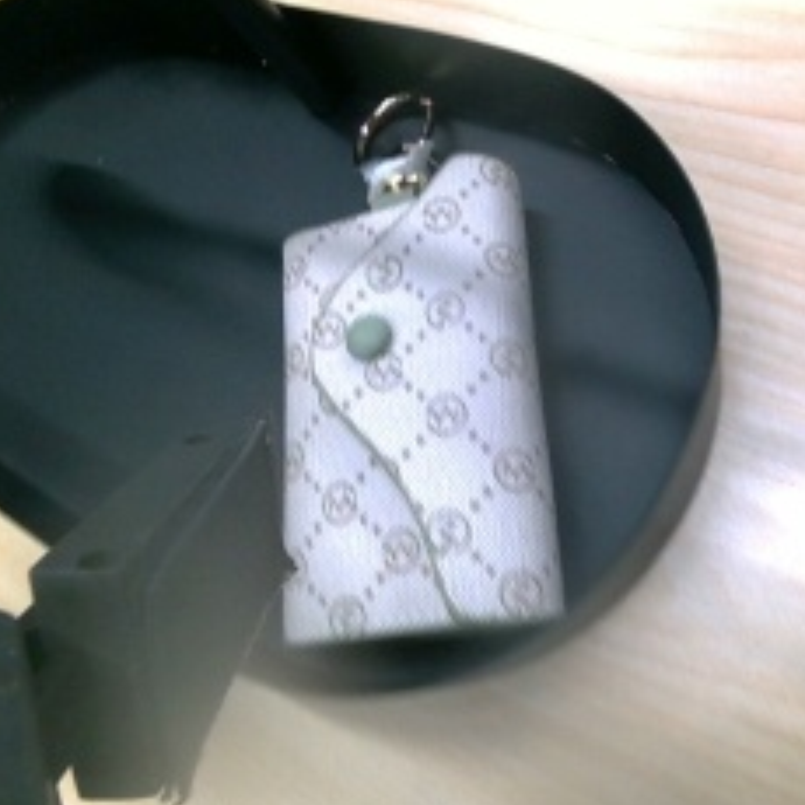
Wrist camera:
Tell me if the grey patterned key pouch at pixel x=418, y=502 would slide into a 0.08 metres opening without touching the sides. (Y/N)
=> Y.
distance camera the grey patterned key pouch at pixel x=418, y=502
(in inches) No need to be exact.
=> 6
